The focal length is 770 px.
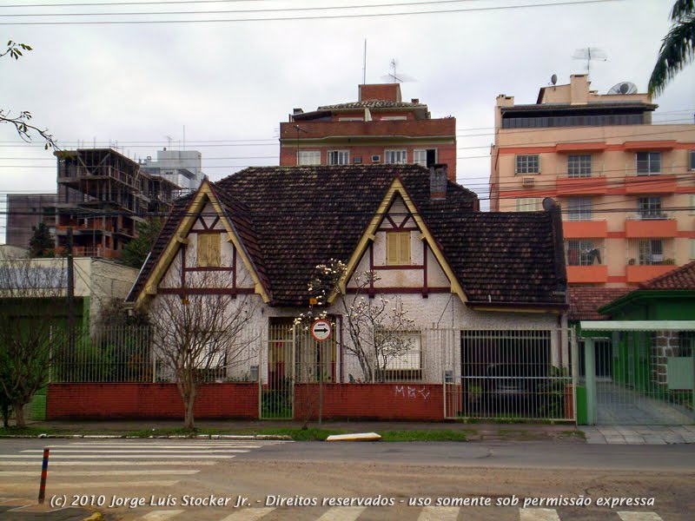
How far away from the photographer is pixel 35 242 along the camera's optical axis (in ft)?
217

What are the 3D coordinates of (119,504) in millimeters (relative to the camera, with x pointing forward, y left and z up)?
(10367, 3061, -3282)

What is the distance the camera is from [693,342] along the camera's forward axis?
20188 millimetres

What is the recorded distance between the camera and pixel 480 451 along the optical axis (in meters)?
15.8

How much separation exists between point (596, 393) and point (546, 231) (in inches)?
268

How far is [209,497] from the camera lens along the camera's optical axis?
10602 mm

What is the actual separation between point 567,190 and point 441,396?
117ft

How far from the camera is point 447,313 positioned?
24.5m

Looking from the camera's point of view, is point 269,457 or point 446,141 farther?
point 446,141

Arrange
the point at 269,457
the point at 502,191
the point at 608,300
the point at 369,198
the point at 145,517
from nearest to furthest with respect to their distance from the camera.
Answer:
the point at 145,517, the point at 269,457, the point at 369,198, the point at 608,300, the point at 502,191

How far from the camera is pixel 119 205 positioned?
239ft

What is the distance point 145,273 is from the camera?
86.1ft

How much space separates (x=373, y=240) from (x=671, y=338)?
9292 mm

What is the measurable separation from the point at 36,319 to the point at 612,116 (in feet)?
153

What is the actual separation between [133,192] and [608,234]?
4501 cm

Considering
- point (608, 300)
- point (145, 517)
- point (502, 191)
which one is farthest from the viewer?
point (502, 191)

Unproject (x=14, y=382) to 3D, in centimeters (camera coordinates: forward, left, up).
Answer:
(2125, 917, -336)

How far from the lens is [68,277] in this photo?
2825 centimetres

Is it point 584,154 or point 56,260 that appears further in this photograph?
point 584,154

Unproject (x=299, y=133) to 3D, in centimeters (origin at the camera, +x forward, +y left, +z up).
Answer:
(5672, 354, 935)

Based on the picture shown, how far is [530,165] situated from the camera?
181ft

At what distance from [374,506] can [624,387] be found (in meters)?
12.7

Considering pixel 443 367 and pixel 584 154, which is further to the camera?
pixel 584 154
